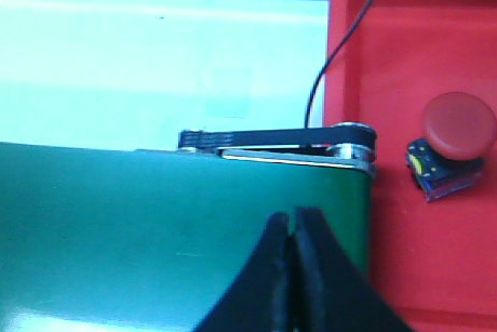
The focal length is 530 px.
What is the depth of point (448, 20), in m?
0.389
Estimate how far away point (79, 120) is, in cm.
37.6
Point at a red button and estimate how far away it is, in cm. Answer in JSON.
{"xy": [459, 124], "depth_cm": 26.8}
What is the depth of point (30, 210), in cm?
27.3
